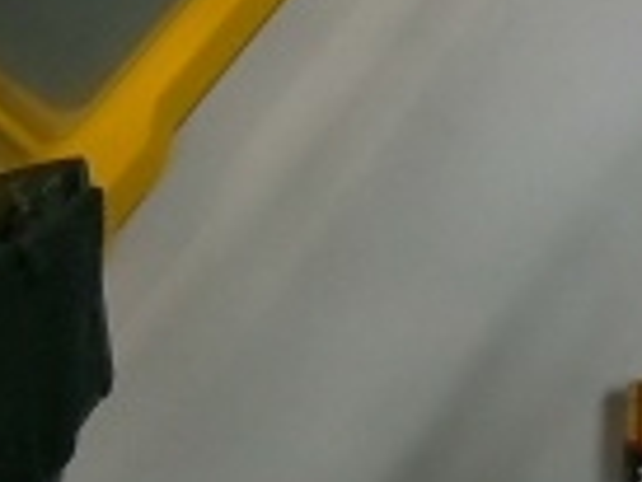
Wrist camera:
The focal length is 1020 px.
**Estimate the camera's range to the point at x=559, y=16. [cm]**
~23.8 centimetres

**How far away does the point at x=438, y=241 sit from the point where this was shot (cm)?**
~22.8 centimetres

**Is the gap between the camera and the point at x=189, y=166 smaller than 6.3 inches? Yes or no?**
No

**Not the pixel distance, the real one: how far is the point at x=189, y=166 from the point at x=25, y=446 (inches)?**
~6.5 inches

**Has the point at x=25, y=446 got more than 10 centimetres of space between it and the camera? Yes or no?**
No

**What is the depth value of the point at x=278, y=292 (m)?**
~0.231 metres

